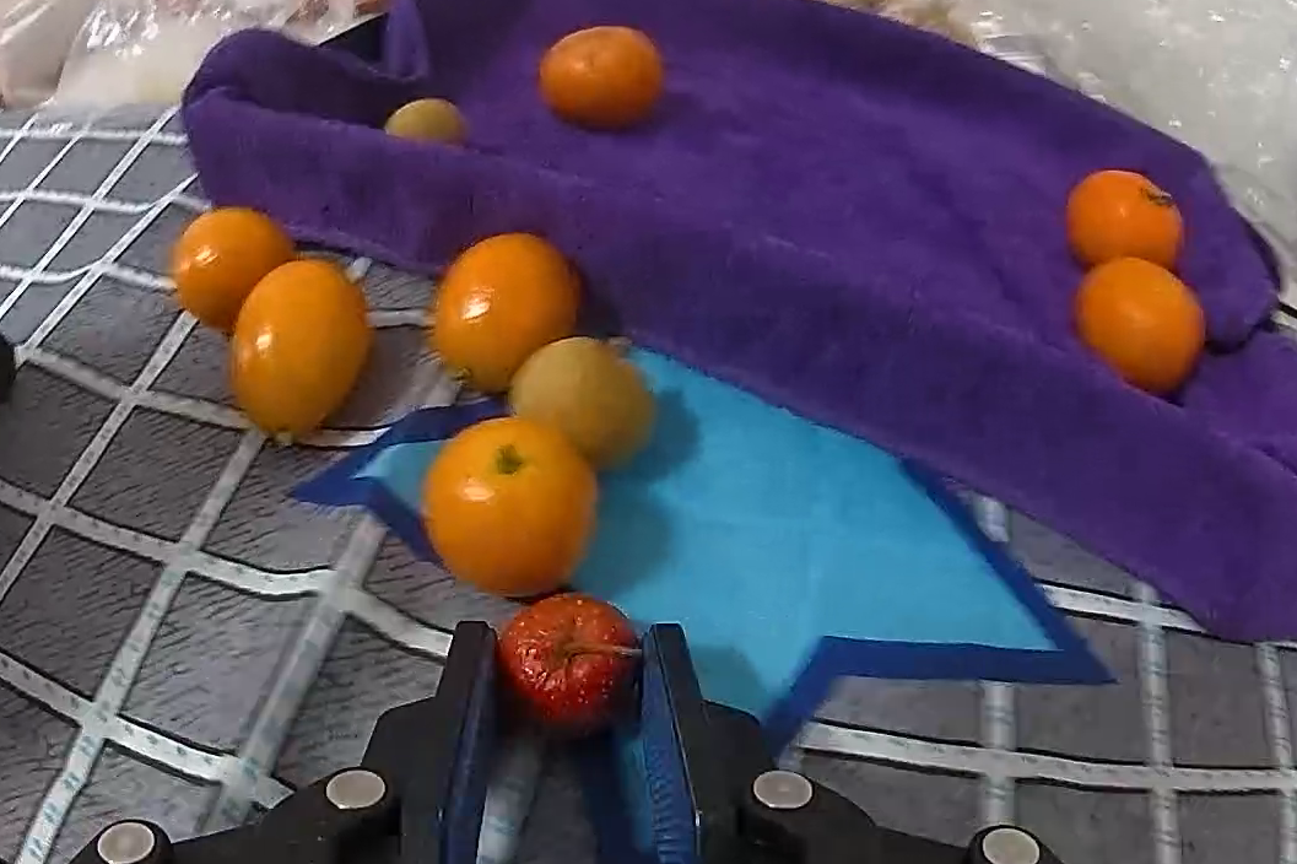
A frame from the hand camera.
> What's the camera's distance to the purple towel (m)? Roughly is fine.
0.21 m.
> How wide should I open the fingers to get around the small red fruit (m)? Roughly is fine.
0.02 m.
